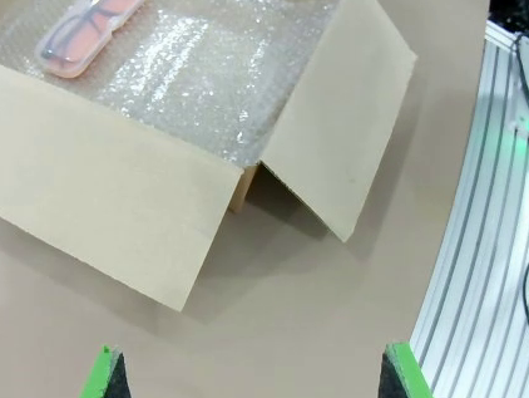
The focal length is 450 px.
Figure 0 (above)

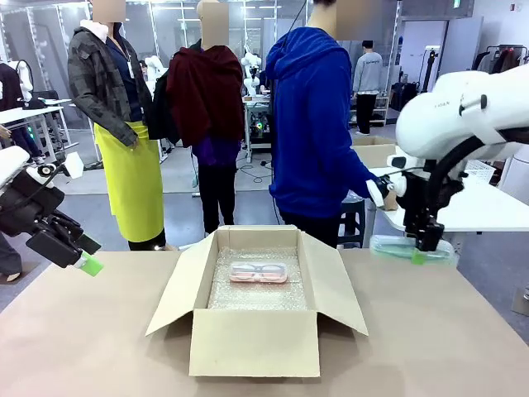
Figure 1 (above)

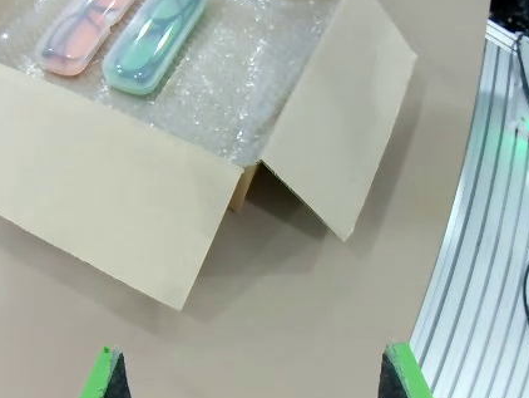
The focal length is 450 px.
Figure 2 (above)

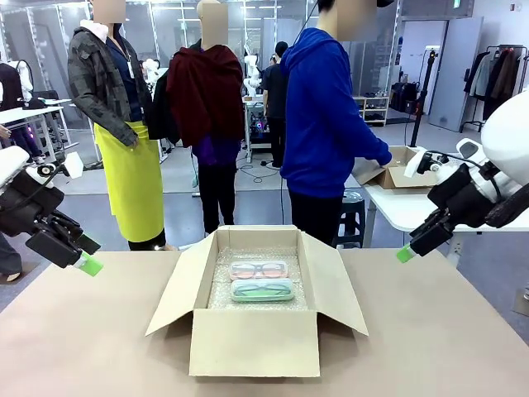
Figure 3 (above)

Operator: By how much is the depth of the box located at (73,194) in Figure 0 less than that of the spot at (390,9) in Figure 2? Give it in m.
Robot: 0.202 m.
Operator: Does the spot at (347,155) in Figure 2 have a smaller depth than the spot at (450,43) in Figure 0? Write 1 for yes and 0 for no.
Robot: 1
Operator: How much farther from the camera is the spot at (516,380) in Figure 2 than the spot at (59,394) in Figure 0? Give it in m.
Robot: 0.209 m.
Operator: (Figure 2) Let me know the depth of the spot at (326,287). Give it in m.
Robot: 0.414 m.
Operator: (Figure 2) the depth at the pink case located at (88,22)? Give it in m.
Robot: 0.449 m.
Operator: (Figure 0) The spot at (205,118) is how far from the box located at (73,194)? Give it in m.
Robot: 0.155 m.
